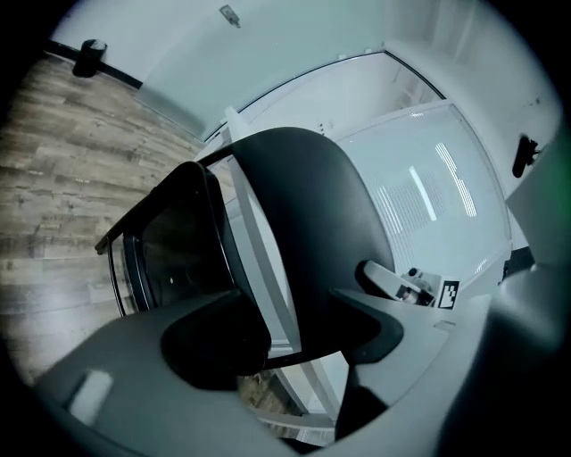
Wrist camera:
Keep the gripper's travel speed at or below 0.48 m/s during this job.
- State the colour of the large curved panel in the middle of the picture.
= black
- The spot at (x=303, y=214) closer than 40 cm to the lens?
= yes
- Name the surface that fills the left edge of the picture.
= wood-look floor
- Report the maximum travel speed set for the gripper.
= The gripper's maximum travel speed is 0.48 m/s.
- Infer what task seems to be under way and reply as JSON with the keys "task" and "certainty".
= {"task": "moving or positioning a chair beside a table", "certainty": "low"}
